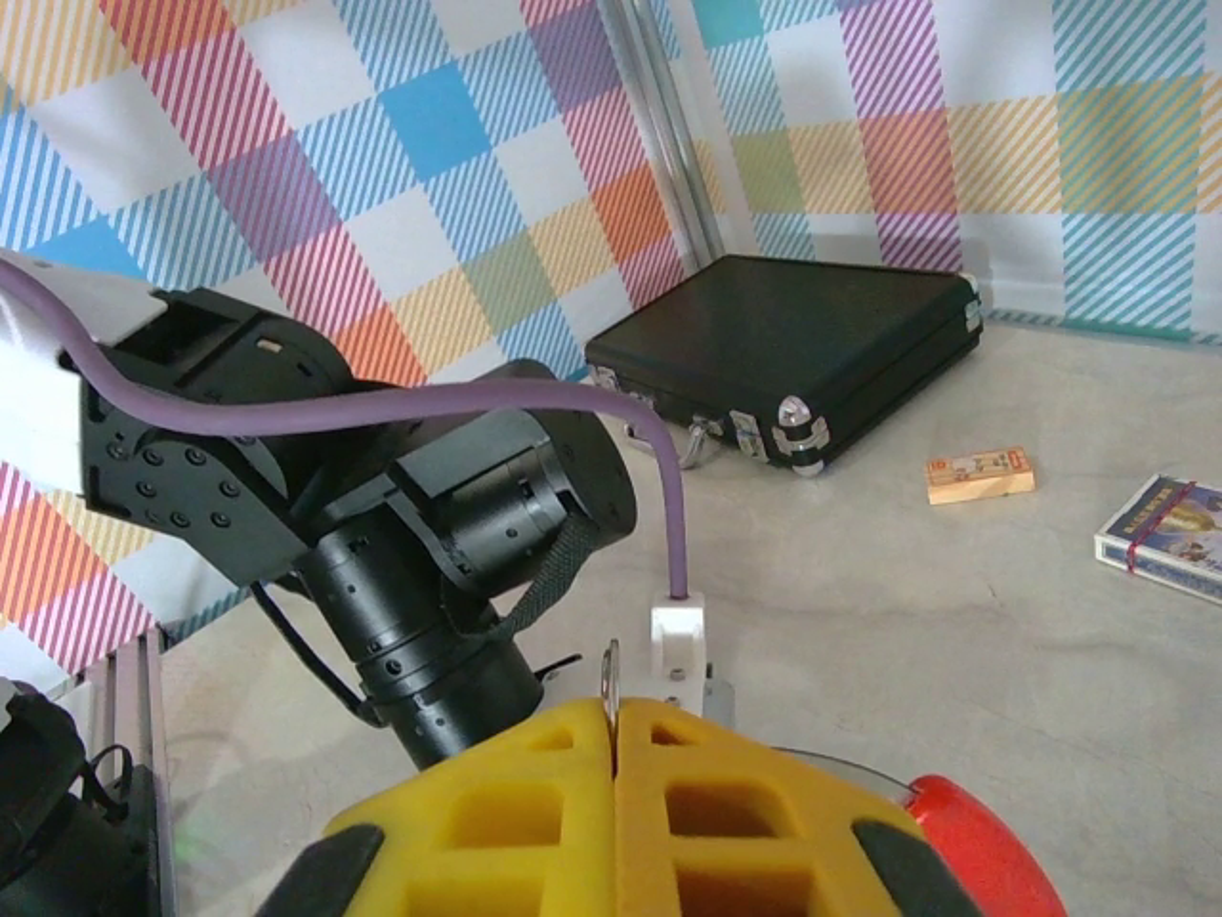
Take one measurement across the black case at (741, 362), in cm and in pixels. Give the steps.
True size ≈ 30.8 cm
Opposite edges: (586, 350), (931, 378)
Size in pixels = √((931 − 586)² + (378 − 350)²) = 346 px
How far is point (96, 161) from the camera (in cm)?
60.6
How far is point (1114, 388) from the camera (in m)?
0.499
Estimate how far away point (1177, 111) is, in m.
0.474
